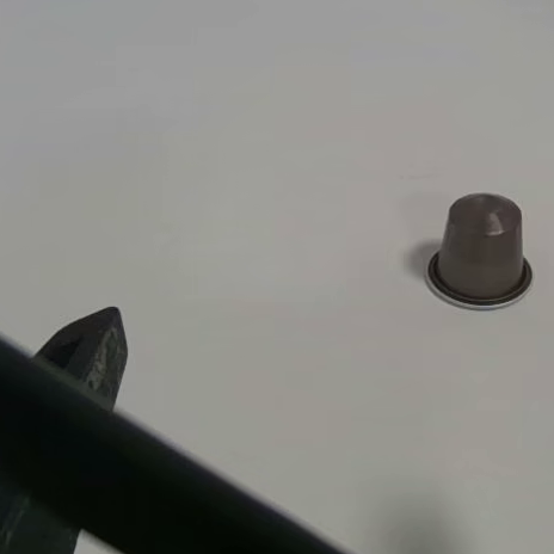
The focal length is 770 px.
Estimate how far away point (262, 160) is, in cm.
37.3
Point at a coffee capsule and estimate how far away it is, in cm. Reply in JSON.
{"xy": [480, 248], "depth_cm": 28.6}
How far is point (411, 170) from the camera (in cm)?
35.8
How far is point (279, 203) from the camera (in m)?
0.349
